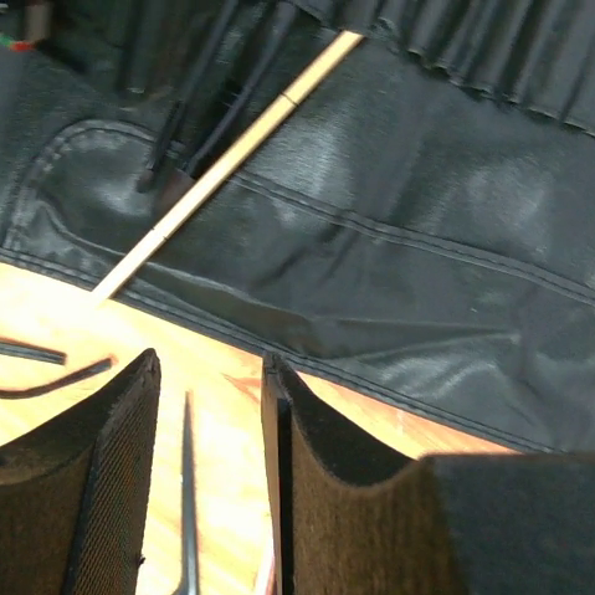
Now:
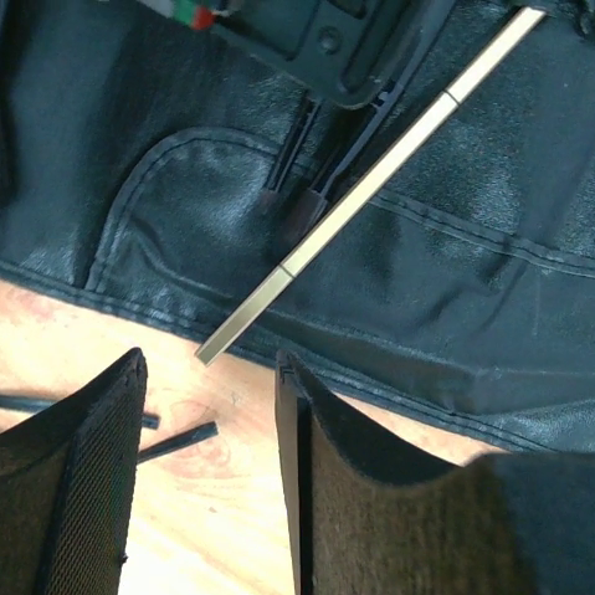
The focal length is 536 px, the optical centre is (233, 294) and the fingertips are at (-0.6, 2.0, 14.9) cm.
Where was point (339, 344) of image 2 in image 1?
[206, 295]
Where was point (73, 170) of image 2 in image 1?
out of view
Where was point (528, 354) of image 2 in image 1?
[357, 306]
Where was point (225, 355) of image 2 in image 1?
[112, 302]
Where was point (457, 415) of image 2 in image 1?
[308, 358]
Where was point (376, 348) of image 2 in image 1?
[235, 298]
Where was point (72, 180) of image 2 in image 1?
out of view
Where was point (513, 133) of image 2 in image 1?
[345, 128]
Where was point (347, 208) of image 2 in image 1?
[205, 184]
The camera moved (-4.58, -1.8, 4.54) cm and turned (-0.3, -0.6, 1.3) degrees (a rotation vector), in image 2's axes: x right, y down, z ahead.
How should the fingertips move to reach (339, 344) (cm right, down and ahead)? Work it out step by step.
Same point in image 1: (206, 295)
Lens distortion: small
Corrected for the turn = (206, 295) rotated by (0.3, 0.6, -1.3) degrees = (212, 293)
Parallax in x = 212 - 339 = -127 px
Pixels from centre = 212 - 233 = -21 px
Depth = (focal length * move right - pixels from centre * move ahead) / parallax = (536 * (-4.58) - (-21) * 4.54) / (-127) = (-2454.88 - (-95.34)) / (-127) = -2359.54 / (-127) = 18.6 cm
Right of the camera = (x - centre x) * depth / focal length = (339 - 233) * 18.6 / 536 = 3.7 cm
Down from the camera = (y - centre y) * depth / focal length = (344 - 294) * 18.6 / 536 = 1.7 cm
Offset = (right, down, depth) - fingertips = (3.7, 1.7, 18.6) - (-0.6, 2.0, 14.9) = (4.3, -0.3, 3.7) cm
Between the fingers? no
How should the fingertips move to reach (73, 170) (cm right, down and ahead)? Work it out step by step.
Same point in image 1: out of view, so can't triangulate
Estimated depth ~ 17.9 cm
Right of the camera = (x - centre x) * depth / focal length = (73 - 233) * 17.9 / 536 = -5.3 cm
Down from the camera = (y - centre y) * depth / focal length = (170 - 294) * 17.9 / 536 = -4.1 cm
Offset = (right, down, depth) - fingertips = (-5.3, -4.1, 17.9) - (-0.6, 2.0, 14.9) = (-4.7, -6.1, 3.0) cm
Between the fingers? no
